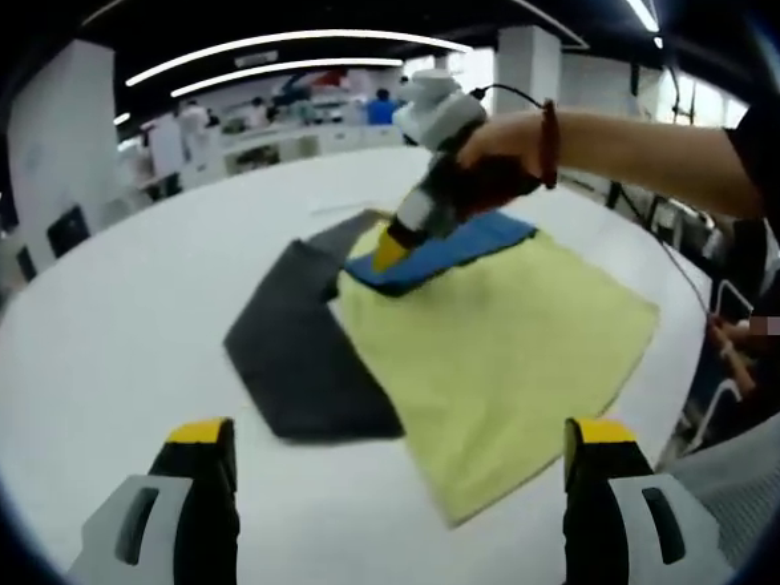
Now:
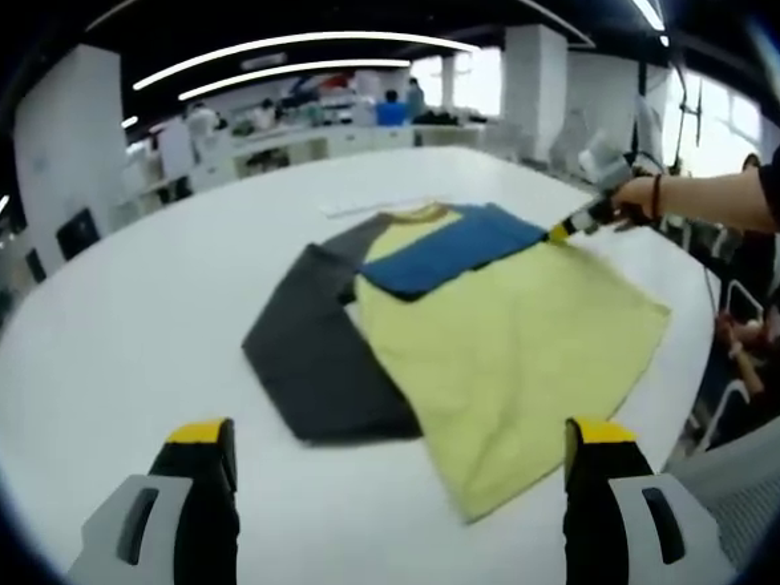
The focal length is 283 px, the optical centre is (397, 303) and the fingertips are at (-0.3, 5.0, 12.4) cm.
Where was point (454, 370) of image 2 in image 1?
[437, 368]
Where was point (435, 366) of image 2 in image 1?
[417, 363]
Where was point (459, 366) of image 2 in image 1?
[442, 363]
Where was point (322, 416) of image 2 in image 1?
[302, 414]
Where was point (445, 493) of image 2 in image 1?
[429, 494]
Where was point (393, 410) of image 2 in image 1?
[375, 408]
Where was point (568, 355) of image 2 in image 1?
[554, 353]
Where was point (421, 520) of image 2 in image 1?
[405, 521]
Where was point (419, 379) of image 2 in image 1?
[400, 377]
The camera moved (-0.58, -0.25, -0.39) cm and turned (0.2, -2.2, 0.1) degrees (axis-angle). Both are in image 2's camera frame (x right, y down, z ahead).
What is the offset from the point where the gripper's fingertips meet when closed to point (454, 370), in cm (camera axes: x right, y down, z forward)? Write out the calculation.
Match in image 1: (437, 368)
Lens distortion: small
Without the rotation = (437, 368) rotated by (-0.2, 2.2, -0.1) degrees = (448, 369)
Parallax in x = 448 - 454 = -6 px, too small to triangulate
Depth by eye ≈ 22.0 cm
Right of the camera ≈ 4.6 cm
Down from the camera ≈ 5.4 cm
From the fingertips = (right, down, depth) - fingertips = (4.6, 5.4, 22.0) - (-0.3, 5.0, 12.4) = (4.9, 0.4, 9.6) cm
Between the fingers? no
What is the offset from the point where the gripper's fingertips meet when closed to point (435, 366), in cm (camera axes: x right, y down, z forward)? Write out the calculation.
Match in image 1: (417, 363)
Lens distortion: small
Without the rotation = (417, 363) rotated by (-0.2, 2.2, -0.1) degrees = (428, 364)
Parallax in x = 428 - 435 = -7 px, too small to triangulate
Depth by eye ≈ 22.4 cm
Right of the camera = (x - centre x) × depth / focal length = (435 - 397) × 22.4 / 283 = 3.0 cm
Down from the camera = (y - centre y) × depth / focal length = (366 - 303) × 22.4 / 283 = 5.0 cm
From the fingertips = (right, down, depth) - fingertips = (3.0, 5.0, 22.4) - (-0.3, 5.0, 12.4) = (3.3, 0.0, 10.0) cm
Between the fingers? no
